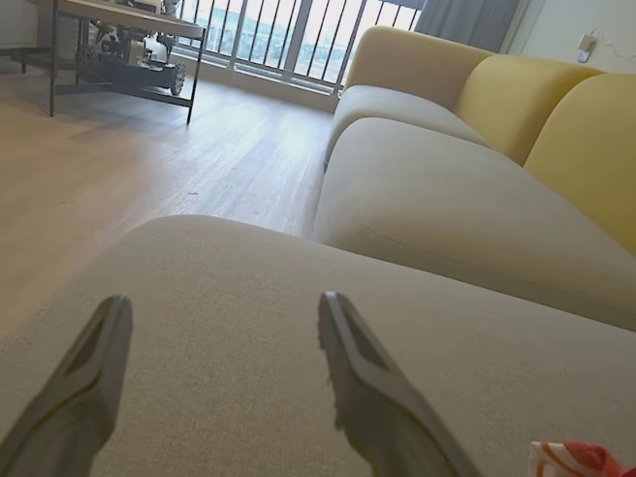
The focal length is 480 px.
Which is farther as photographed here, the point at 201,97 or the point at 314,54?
the point at 314,54

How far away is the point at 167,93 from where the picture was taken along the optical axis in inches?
111.19

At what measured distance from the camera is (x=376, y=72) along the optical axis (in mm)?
2992

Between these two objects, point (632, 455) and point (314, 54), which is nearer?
point (632, 455)

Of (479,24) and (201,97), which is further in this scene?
(479,24)

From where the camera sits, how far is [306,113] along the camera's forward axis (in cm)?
356.6

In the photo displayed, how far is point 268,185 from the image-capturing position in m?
1.87

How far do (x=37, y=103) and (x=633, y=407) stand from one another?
2.34 metres

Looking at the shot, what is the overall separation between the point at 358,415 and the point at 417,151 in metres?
1.22

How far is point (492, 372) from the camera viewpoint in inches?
15.13

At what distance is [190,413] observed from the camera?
0.26 m

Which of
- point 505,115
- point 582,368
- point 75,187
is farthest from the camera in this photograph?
point 505,115

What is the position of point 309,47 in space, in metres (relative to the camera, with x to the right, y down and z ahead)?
(-0.080, -1.555, 4.016)

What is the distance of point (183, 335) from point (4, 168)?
4.389ft

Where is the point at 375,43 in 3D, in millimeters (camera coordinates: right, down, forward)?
(324, -1150, 2973)

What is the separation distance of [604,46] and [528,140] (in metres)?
0.71

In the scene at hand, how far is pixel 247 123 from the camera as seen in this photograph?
2.77 m

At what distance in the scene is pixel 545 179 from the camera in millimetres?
1573

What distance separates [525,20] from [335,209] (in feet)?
9.84

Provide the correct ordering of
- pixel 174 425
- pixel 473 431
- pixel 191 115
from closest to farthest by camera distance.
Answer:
1. pixel 174 425
2. pixel 473 431
3. pixel 191 115

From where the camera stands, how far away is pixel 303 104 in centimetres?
388.1

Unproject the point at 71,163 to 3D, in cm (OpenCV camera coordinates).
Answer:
(-82.5, -26.0, 149.1)

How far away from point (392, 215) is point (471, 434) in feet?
1.65
